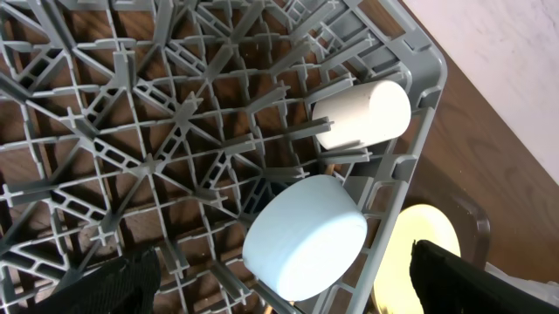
how much left or right till im lined up with the bowl @ (304,235)
1.7 cm right

How far forward along the gripper's axis does the bowl @ (304,235) sit relative to the gripper's fingertips?
9.3 cm

